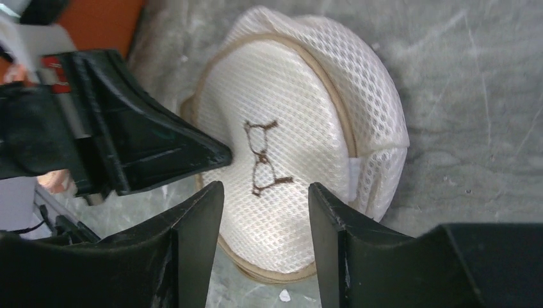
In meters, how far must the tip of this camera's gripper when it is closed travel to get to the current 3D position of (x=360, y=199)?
0.05

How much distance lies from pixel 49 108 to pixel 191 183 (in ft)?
0.45

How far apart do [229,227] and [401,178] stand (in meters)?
0.13

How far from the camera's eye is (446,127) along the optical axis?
0.474 feet

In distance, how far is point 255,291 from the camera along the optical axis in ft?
0.73

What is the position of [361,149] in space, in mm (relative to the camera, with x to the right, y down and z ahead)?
(46, -2, 151)

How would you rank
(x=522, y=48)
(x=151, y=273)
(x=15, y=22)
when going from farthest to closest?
(x=15, y=22) → (x=522, y=48) → (x=151, y=273)

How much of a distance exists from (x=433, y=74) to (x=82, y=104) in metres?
0.20

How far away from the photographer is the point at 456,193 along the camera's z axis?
0.14m

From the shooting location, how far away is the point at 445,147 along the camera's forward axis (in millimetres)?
144

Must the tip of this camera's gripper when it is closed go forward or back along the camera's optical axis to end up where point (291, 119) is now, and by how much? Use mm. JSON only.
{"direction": "forward", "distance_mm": 21}

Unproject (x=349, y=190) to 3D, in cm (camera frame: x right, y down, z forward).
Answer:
(4.0, 2.1, 15.1)

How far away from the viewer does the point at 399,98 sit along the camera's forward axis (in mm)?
150

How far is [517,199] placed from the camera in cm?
12.6

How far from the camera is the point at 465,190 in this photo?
13.8 cm

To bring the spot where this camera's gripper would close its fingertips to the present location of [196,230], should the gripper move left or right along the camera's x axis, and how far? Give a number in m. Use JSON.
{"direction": "left", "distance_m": 0.023}

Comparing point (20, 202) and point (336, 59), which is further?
point (20, 202)

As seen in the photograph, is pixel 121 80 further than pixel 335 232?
Yes

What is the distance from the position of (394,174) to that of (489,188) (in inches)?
1.70

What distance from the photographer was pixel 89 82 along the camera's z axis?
0.17 m

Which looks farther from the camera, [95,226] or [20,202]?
[20,202]

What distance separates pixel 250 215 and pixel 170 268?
4.80 inches

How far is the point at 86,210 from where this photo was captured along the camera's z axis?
45.3 centimetres

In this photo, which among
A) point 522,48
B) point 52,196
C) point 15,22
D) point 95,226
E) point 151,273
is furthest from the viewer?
point 52,196

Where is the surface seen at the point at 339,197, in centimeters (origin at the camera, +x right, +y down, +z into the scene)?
(3.4, 2.4, 15.1)

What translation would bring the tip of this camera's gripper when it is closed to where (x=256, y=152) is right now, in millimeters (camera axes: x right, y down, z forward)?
(-8, -19, 46)

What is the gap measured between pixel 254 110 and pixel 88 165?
115 mm
